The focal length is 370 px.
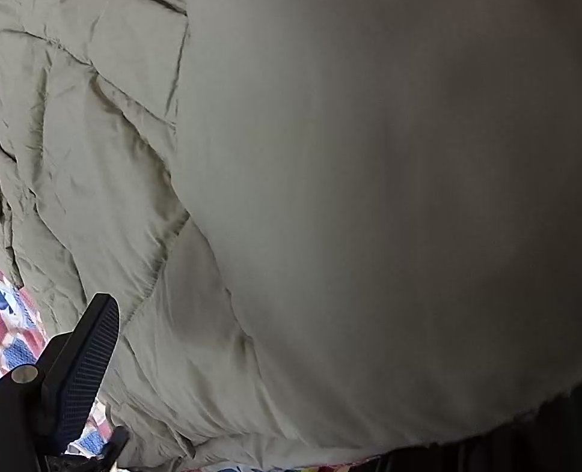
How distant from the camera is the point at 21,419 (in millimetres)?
53

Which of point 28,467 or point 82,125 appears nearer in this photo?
point 28,467

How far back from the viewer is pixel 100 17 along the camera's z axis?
0.096 metres

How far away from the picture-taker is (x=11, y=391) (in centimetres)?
5.9

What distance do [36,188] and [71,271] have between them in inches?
2.54

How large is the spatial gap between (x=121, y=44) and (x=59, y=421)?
0.107 metres

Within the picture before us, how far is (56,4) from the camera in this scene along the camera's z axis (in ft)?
0.357

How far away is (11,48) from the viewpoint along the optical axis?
0.144 metres

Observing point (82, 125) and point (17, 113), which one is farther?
point (17, 113)

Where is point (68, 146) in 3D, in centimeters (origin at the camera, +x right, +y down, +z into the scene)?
(-9.9, -4.0, 14.2)

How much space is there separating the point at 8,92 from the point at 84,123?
0.334ft

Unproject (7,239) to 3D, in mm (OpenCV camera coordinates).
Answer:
(-326, 10, 340)

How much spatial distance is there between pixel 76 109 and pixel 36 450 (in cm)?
12.9

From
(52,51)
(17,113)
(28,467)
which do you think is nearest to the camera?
(28,467)

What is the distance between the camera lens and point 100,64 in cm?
10.5

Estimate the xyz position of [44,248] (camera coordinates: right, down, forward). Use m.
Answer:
(-0.185, 0.012, 0.237)

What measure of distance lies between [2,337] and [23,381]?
36.12 inches

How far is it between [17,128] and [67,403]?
19.0 cm

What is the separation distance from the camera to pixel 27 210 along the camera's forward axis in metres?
0.242

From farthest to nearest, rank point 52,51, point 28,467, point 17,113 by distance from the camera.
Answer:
point 17,113 > point 52,51 > point 28,467

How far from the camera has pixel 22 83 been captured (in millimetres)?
150

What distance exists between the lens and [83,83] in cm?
11.8
